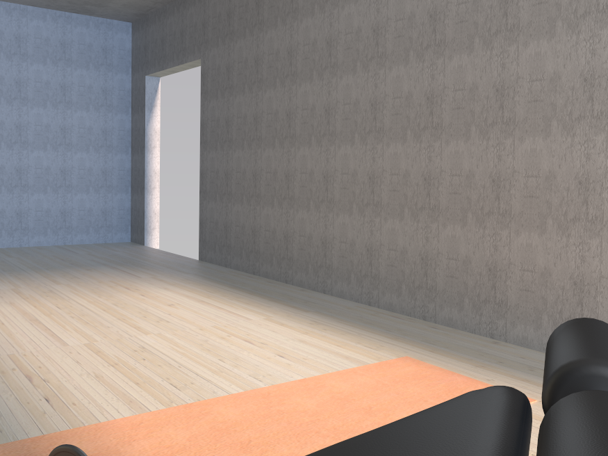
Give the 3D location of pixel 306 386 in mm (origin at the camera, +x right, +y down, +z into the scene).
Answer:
(11, 671, 2637)

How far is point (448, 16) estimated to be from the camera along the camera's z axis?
12.1 feet

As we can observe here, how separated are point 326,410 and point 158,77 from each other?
19.5 feet

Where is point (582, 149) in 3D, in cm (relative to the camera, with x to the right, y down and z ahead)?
(136, -39, 305)

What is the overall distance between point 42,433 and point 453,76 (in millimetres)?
2861

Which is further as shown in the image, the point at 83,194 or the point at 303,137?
the point at 83,194

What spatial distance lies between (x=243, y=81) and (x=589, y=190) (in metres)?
3.36

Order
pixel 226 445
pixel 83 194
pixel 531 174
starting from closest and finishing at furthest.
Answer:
pixel 226 445 → pixel 531 174 → pixel 83 194

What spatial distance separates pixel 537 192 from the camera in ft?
10.7

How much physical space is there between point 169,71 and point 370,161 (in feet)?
11.9

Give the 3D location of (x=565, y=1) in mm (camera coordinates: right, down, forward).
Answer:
(1303, -1129, 3093)

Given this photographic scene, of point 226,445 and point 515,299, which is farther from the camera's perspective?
point 515,299

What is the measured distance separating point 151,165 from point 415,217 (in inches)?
174

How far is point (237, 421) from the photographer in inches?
88.1

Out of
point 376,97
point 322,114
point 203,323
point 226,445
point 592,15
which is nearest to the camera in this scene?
point 226,445

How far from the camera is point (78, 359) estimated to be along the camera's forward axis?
2.92 m

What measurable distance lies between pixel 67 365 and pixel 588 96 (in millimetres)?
2787

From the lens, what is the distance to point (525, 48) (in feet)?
10.8

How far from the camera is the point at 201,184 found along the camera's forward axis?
246 inches

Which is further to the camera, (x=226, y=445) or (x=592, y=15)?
(x=592, y=15)

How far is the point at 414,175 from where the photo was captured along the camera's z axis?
3936 millimetres

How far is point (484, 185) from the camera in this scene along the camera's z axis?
352 cm

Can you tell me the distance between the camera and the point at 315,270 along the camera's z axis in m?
4.79
